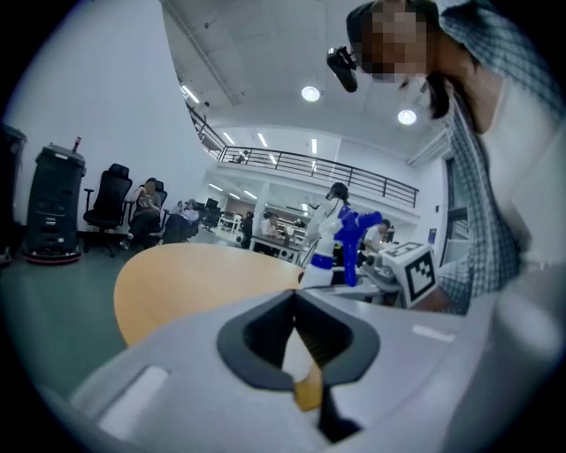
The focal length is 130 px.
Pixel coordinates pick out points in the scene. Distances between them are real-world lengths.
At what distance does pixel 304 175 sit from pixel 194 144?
2.78m

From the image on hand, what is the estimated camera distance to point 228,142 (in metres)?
6.41

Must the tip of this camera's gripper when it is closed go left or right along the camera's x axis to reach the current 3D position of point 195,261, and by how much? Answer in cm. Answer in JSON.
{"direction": "left", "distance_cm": 37.8}

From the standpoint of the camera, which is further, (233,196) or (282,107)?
(233,196)

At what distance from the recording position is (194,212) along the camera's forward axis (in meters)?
2.07

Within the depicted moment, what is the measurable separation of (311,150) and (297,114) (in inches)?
81.96

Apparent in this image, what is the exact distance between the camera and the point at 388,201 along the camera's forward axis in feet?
10.10

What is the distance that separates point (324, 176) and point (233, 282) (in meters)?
3.98

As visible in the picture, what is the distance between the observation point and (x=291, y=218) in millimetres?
6151

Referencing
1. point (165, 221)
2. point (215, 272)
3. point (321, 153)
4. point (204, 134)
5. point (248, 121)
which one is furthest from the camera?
point (321, 153)

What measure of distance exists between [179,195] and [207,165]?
36.56 inches

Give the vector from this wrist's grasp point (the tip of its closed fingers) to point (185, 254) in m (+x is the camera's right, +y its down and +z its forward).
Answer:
(-0.448, 0.076, 0.393)

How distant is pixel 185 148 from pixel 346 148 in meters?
4.37

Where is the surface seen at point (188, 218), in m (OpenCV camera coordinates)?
(-1.637, -0.121, 1.984)

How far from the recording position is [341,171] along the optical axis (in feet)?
11.90

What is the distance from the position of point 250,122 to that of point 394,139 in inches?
200.19

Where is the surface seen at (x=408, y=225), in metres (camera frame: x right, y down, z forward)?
(3.982, -0.001, 3.422)

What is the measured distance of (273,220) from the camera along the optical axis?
2599 mm

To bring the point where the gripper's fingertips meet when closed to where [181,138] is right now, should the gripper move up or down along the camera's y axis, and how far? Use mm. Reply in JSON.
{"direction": "up", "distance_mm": 1547}

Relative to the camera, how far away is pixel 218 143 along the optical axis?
3.99 m

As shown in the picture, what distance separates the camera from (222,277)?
44.7 cm

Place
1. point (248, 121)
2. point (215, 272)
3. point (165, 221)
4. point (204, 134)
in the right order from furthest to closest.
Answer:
point (248, 121)
point (204, 134)
point (165, 221)
point (215, 272)

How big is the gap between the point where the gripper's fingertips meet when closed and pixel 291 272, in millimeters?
677

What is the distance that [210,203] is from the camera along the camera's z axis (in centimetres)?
577.3

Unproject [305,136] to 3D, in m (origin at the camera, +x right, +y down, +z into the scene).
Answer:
(0.844, -3.662, 4.893)

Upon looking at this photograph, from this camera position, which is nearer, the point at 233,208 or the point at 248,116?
the point at 248,116

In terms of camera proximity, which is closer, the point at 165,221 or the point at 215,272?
the point at 215,272
